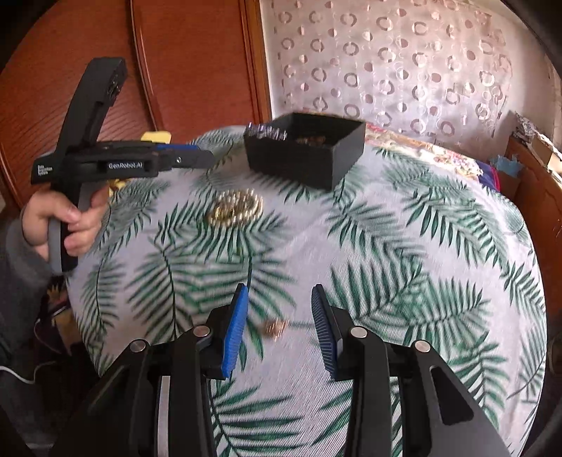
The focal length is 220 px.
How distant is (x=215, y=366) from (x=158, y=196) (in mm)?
293

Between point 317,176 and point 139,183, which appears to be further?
point 139,183

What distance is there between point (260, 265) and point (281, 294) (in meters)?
0.033

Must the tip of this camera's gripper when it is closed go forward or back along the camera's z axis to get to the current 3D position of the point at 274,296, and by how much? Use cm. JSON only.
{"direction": "forward", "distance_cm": 2.9}

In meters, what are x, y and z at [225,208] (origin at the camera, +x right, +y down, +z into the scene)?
(-0.060, -0.031, 0.232)

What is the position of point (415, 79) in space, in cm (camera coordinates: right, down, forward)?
(114.1, -132.9, 118.9)

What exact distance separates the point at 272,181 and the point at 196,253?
13.5 cm

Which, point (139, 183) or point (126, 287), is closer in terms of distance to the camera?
point (126, 287)

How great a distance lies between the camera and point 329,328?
0.081 m

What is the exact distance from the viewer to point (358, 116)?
173.6cm

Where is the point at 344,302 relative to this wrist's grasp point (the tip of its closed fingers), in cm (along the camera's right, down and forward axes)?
(4.6, 1.1, 1.9)

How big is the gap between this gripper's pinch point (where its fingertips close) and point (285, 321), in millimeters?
27

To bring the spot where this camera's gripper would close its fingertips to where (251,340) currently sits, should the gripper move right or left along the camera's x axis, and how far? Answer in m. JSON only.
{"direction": "left", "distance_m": 0.021}

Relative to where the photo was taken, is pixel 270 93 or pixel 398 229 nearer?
pixel 398 229

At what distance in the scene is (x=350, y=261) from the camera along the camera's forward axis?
17.3 centimetres

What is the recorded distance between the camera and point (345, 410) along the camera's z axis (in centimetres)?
9.5

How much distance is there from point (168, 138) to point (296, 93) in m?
1.808

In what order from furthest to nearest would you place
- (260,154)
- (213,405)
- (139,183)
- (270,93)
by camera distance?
(270,93)
(139,183)
(260,154)
(213,405)

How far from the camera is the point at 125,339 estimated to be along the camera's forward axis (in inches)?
5.32

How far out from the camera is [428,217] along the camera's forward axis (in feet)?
0.648

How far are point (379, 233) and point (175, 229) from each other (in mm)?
215

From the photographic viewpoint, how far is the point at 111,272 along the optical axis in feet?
0.618

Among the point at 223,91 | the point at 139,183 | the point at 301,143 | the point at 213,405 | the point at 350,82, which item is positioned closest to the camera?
the point at 213,405

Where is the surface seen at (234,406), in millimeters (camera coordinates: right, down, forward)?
(-29, 107, 103)

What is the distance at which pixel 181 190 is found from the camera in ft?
0.937

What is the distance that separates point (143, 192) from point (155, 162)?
0.218m

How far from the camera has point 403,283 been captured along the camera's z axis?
0.151 meters
